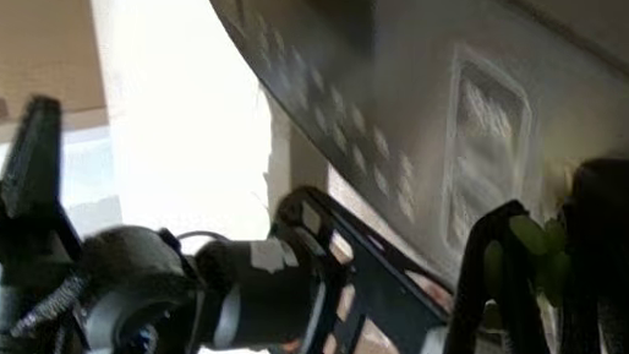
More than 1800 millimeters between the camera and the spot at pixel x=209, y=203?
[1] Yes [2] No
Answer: [2] No
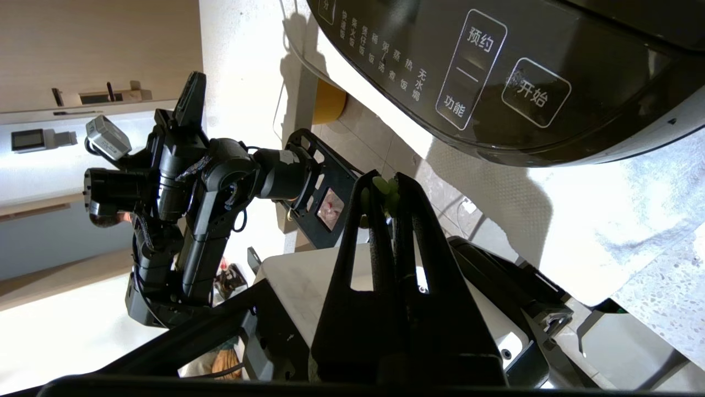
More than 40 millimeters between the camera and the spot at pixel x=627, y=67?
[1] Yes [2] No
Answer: [1] Yes
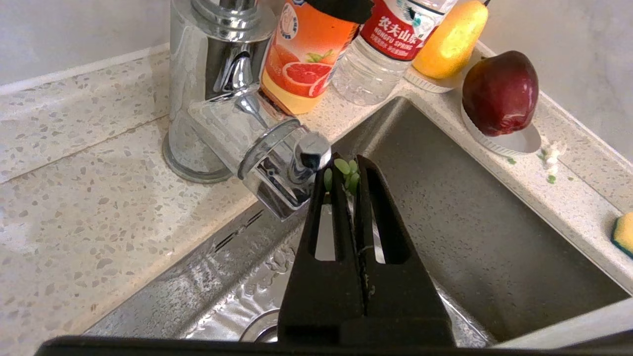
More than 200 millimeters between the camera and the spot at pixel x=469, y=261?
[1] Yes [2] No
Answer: [1] Yes
